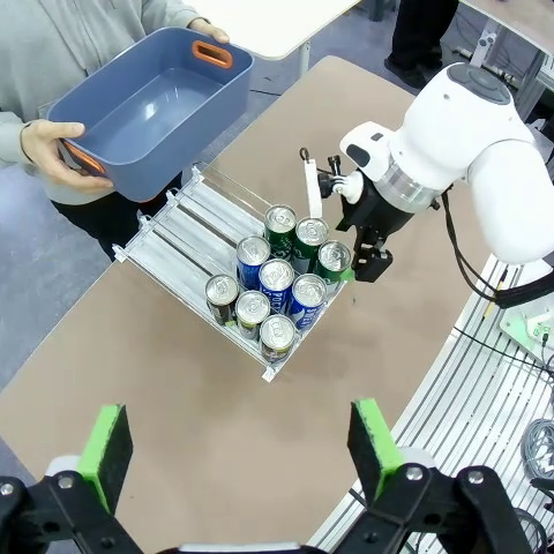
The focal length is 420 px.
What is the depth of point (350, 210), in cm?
49.8
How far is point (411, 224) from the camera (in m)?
0.790
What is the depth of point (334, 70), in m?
0.966
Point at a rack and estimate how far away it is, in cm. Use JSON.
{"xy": [184, 245], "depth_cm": 78.5}
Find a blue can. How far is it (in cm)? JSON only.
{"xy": [309, 289], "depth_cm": 59.8}
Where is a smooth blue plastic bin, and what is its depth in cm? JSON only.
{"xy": [158, 104], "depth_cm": 66.3}
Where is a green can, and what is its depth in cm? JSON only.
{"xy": [281, 219], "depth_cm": 64.3}
